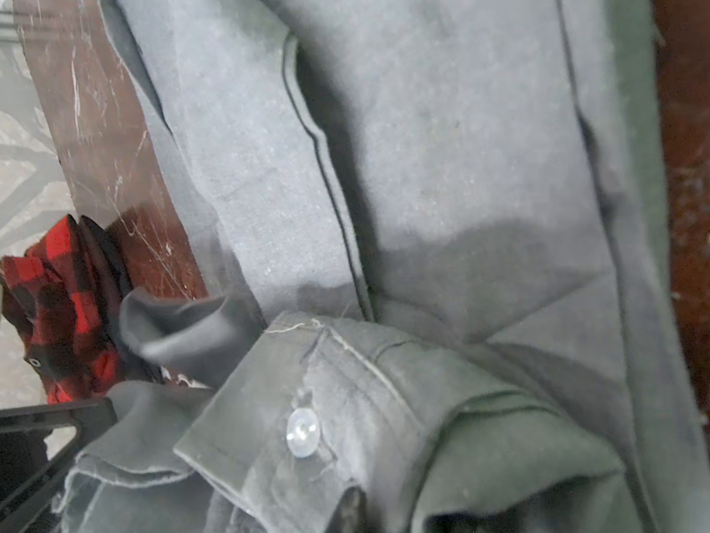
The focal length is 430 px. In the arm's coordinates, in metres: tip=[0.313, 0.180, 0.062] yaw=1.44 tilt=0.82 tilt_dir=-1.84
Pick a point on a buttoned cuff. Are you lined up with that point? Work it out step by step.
Buttoned cuff: at (270, 432)
Spot straight below the gripper: (520, 396)
Error right in the picture ≈ -0.040 m
Error up in the picture ≈ 0.000 m
Picture right, in the arm's axes = (cos(yaw), sin(yaw)) = (cos(1.44), sin(1.44)) = (0.130, 0.991)
Picture up, in the arm's axes = (-sin(yaw), cos(yaw)) = (-0.991, 0.130)
Move = error right × picture right + error up × picture up = -0.040 × (0.130, 0.991) + 0.000 × (-0.991, 0.130) = (-0.005, -0.040) m
New position = tip + move = (0.313, 0.180) + (-0.005, -0.040) = (0.308, 0.140) m
Length of the move = √((-0.005)² + (-0.040)²) = 0.040 m
Lined up (within 0.02 m)? 0.040 ≥ 0.02, so no
